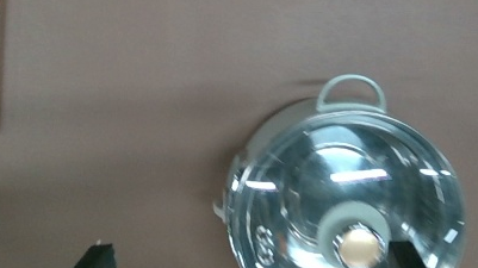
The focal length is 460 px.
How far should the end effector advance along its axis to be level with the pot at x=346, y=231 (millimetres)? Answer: about 256 mm
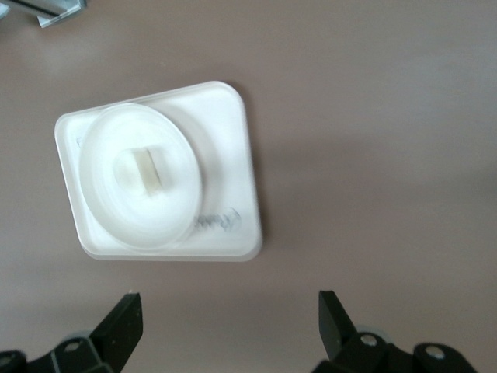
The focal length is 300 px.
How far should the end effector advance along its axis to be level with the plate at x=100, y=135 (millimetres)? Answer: about 281 mm
